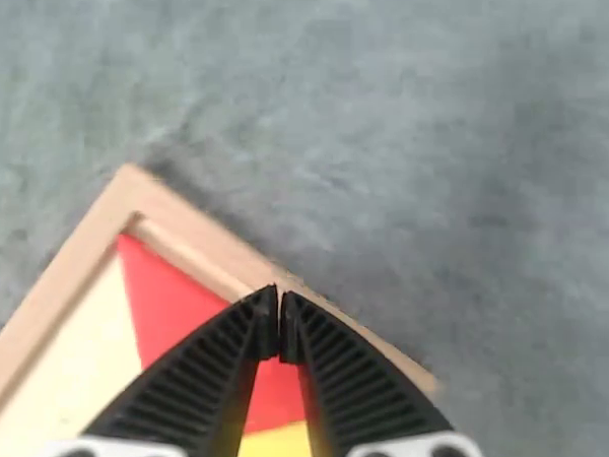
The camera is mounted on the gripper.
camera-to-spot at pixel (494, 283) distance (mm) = 160
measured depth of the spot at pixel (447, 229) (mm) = 156
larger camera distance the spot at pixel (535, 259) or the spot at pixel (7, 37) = spot at pixel (535, 259)
